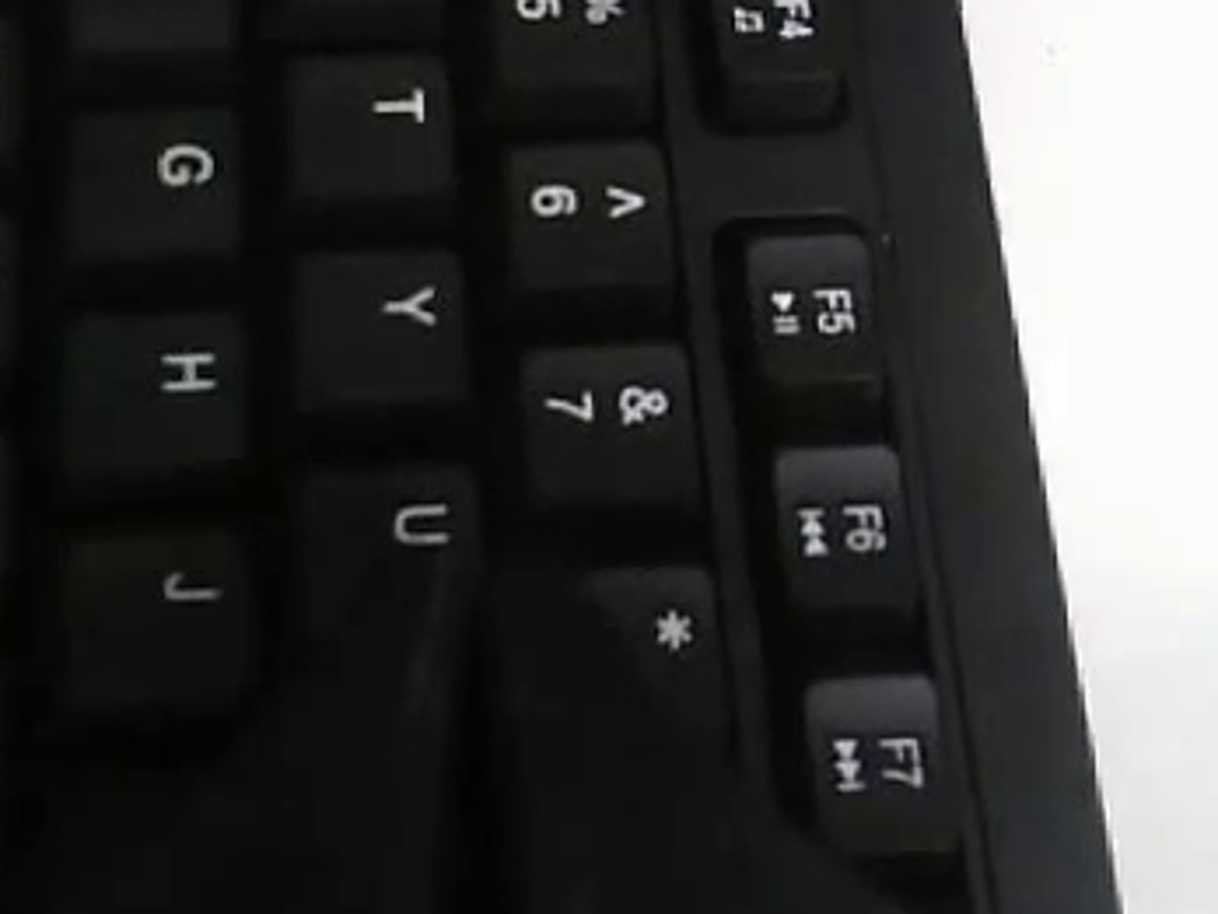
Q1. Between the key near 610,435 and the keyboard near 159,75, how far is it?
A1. 5.1 centimeters

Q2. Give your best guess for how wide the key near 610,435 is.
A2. I'd estimate 1.4 centimeters.

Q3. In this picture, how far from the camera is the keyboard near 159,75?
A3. Close to 15.3 centimeters.

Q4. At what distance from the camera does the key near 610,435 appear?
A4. 14.4 centimeters from the camera.

